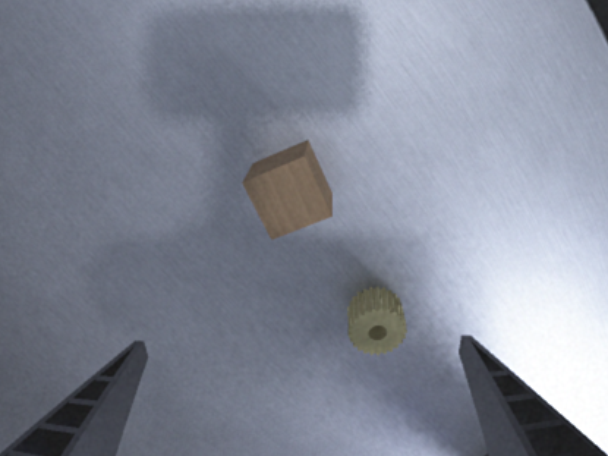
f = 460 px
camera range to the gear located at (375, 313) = 0.200 m
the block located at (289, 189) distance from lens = 0.171 m
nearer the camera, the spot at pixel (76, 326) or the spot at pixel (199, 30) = the spot at pixel (199, 30)
